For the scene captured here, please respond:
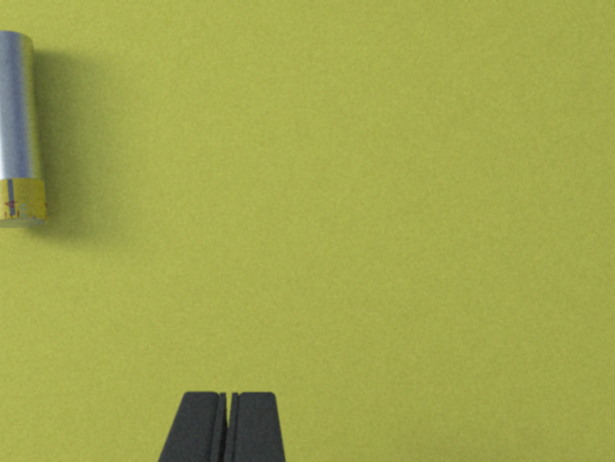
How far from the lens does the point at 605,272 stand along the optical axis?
0.173 meters

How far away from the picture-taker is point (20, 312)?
181 mm

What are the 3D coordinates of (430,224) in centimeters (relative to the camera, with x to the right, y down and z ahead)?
(3.1, -0.2, 17.7)

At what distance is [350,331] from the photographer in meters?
0.175

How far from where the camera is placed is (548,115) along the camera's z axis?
17.8 cm

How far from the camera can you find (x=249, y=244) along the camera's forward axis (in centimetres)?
17.9

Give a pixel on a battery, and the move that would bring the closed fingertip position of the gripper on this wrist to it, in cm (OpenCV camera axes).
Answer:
(12, 130), offset (-6.1, -5.9, 4.7)

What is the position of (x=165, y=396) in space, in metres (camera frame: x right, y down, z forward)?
(-0.036, 0.042, 0.176)

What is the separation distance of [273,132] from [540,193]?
0.226 ft

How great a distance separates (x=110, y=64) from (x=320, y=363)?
0.321 ft

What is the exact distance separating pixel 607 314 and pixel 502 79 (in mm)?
63

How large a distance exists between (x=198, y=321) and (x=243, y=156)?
1.76 inches

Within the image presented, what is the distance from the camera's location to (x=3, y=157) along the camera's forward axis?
172mm

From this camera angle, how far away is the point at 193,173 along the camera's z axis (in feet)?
0.599

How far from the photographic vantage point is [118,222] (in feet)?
0.598
